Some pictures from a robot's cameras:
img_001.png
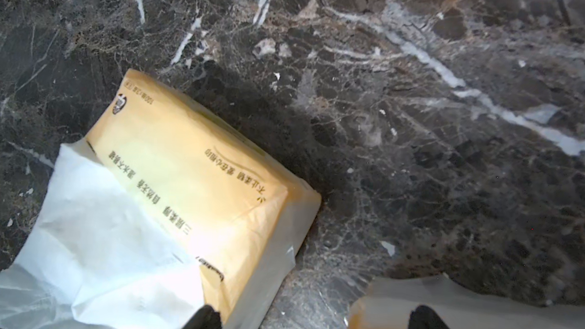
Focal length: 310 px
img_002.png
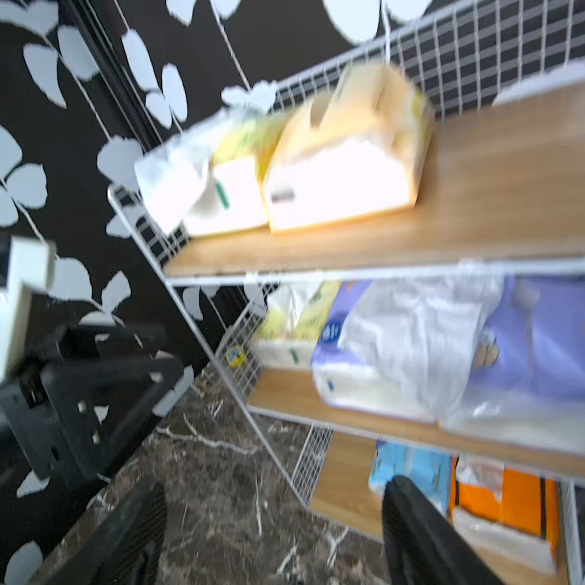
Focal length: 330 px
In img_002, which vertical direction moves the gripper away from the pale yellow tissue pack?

down

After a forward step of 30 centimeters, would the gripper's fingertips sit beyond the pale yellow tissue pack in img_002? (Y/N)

Y

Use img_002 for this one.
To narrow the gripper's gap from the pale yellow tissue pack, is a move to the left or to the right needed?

right

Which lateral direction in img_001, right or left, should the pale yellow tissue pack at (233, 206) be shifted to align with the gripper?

right

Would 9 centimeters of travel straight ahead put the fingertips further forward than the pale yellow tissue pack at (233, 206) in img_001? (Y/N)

Y

